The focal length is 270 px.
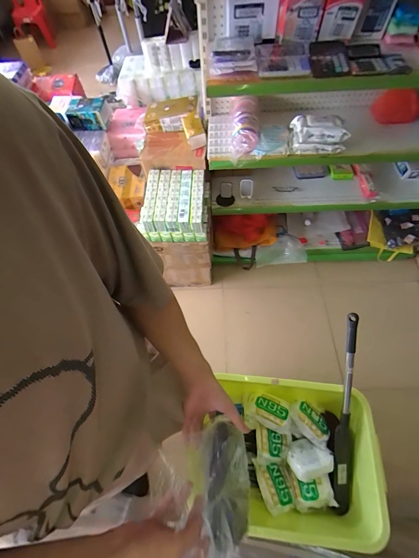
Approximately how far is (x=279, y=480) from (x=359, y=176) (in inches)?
58.82

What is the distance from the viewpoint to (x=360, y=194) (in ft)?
4.596

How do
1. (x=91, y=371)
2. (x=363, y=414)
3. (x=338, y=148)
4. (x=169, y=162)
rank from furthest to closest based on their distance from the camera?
1. (x=169, y=162)
2. (x=338, y=148)
3. (x=363, y=414)
4. (x=91, y=371)

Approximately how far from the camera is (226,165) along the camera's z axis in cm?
111.5

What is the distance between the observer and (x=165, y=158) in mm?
1332

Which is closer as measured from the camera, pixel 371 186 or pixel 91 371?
pixel 91 371

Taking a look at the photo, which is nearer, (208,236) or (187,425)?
(187,425)

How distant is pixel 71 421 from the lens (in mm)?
261

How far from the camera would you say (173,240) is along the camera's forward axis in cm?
126.6

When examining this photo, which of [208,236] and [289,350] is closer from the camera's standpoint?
[208,236]

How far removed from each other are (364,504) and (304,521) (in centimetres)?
16.5

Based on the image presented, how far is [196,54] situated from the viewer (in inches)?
58.82

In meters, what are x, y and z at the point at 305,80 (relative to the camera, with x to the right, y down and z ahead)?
(0.313, -0.648, 0.866)

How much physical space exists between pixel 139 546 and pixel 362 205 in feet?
5.047

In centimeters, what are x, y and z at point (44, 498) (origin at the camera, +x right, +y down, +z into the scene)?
(-17.2, 22.9, 27.5)

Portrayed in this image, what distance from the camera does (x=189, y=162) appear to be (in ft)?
4.298

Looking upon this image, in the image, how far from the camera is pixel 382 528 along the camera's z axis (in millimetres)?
662

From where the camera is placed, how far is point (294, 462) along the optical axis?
775 mm

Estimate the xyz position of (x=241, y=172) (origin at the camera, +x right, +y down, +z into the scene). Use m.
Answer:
(0.176, -0.587, 1.460)

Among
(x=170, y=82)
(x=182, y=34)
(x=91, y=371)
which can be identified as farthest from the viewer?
(x=170, y=82)

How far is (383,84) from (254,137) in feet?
1.504

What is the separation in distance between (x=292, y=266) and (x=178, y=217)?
2.969 ft

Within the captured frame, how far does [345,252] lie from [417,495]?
1264mm
